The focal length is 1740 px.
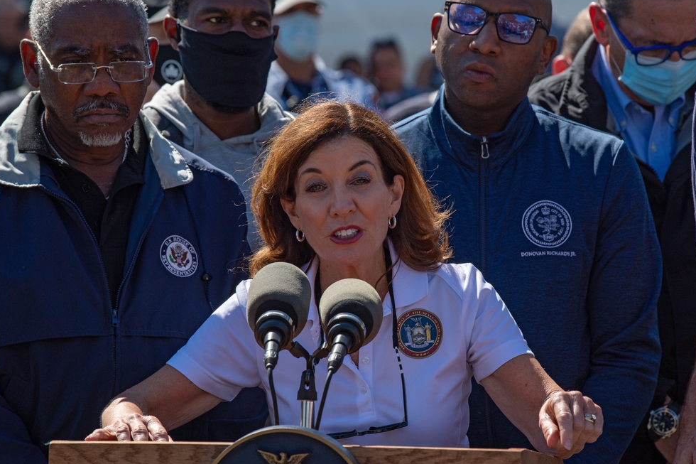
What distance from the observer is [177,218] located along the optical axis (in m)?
6.82

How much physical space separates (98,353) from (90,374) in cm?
8

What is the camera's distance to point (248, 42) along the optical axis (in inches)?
331

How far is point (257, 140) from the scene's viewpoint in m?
8.53

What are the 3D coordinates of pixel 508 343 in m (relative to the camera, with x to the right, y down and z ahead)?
(0.53, 0.37, 5.77)

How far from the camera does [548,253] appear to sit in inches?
270

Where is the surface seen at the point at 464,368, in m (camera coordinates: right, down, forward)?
(0.40, 0.47, 5.95)

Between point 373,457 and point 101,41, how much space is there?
2984 millimetres

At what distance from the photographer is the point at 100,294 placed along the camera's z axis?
20.8 ft

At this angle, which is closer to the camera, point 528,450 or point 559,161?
point 528,450

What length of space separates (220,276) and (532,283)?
4.03 feet

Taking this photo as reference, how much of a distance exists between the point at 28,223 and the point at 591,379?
2227 millimetres

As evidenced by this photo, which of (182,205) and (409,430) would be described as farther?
(182,205)

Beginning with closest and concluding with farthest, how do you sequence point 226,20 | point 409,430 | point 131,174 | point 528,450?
point 528,450 → point 409,430 → point 131,174 → point 226,20

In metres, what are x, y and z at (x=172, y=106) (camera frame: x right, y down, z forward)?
(-0.86, -0.61, 8.49)

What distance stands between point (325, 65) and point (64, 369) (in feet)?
108

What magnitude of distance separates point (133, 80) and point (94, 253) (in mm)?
811

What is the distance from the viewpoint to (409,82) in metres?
36.3

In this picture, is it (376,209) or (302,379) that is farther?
(376,209)

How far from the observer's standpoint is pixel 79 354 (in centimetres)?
622

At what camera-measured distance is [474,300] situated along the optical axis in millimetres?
6050

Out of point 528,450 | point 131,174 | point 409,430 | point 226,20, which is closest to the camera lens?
point 528,450

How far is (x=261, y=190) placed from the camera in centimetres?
665
